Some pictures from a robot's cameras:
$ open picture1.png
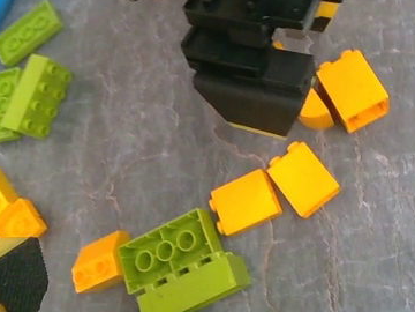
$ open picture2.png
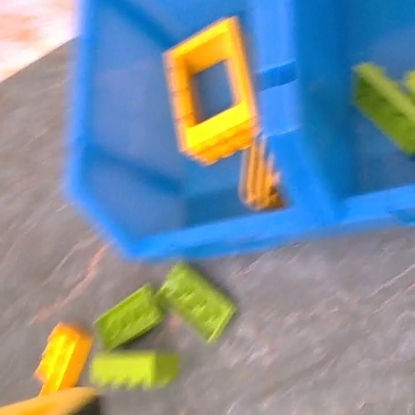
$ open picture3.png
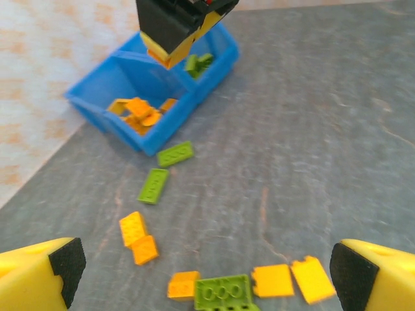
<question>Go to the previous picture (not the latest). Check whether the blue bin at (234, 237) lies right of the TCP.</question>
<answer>No.</answer>
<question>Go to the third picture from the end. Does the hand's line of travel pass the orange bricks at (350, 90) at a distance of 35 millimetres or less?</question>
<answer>No.</answer>
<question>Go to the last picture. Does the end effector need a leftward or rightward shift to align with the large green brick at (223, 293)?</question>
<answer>Right, I think.</answer>
